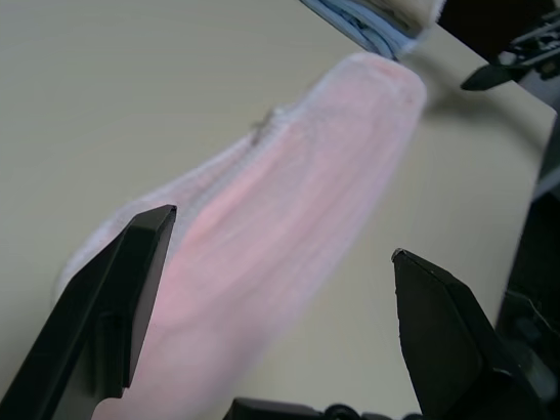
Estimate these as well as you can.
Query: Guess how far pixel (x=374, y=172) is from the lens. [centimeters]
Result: 37.2
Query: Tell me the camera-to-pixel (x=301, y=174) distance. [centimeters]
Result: 32.9
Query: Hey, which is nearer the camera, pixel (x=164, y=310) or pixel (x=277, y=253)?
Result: pixel (x=164, y=310)
